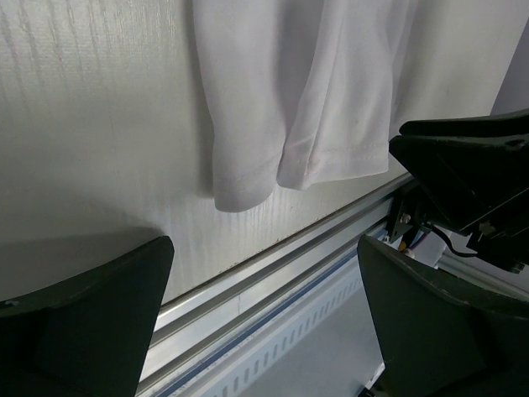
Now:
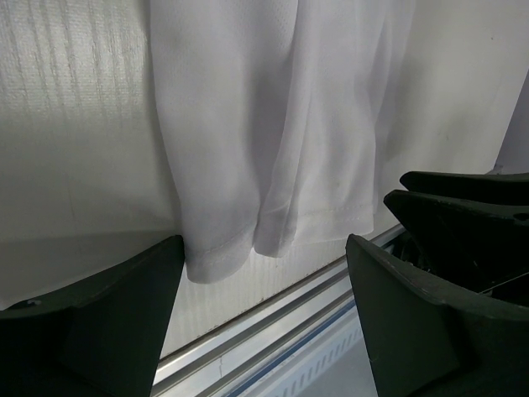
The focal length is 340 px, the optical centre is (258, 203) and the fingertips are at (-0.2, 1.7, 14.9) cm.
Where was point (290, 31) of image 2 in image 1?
out of view
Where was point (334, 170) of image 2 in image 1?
[353, 108]
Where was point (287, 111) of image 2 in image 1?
[318, 37]
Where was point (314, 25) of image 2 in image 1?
out of view
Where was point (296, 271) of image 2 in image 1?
[308, 214]
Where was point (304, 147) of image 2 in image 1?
[332, 78]
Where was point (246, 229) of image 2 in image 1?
[272, 161]
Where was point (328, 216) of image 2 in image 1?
[346, 155]
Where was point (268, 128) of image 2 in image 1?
[294, 60]
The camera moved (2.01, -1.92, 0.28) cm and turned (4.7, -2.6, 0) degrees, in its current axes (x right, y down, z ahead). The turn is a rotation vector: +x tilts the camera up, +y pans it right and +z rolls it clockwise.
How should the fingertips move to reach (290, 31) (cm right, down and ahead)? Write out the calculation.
Match in image 1: out of view, so can't triangulate
Estimated depth ≈ 14.0 cm
Right of the camera = (x - centre x) × depth / focal length = (290 - 258) × 14.0 / 340 = 1.3 cm
Down from the camera = (y - centre y) × depth / focal length = (31 - 203) × 14.0 / 340 = -7.1 cm
From the fingertips = (right, down, depth) - fingertips = (1.3, -7.1, 14.0) - (-0.2, 1.7, 14.9) = (1.5, -8.8, -0.9) cm
Would the fingertips close on that exact spot? no
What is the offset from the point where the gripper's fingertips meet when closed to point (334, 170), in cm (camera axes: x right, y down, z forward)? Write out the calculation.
Match in image 1: (353, 108)
Lens distortion: small
Without the rotation = (353, 108) rotated by (-4.7, 2.6, 0) degrees = (368, 136)
Parallax in x = 368 - 334 = 34 px
Pixels from centre = 368 - 258 = 110 px
Depth = (focal length × move right - pixels from centre × move ahead) / parallax = (340 × 2.01 - 110 × 0.28) / 34 = (683.4 - 30.8) / 34 = 652.6 / 34 = 19.2 cm
Right of the camera = (x - centre x) × depth / focal length = (334 - 258) × 19.2 / 340 = 4.3 cm
Down from the camera = (y - centre y) × depth / focal length = (170 - 203) × 19.2 / 340 = -1.9 cm
From the fingertips = (right, down, depth) - fingertips = (4.3, -1.9, 19.2) - (-0.2, 1.7, 14.9) = (4.5, -3.6, 4.3) cm
Would the fingertips close on that exact spot? no
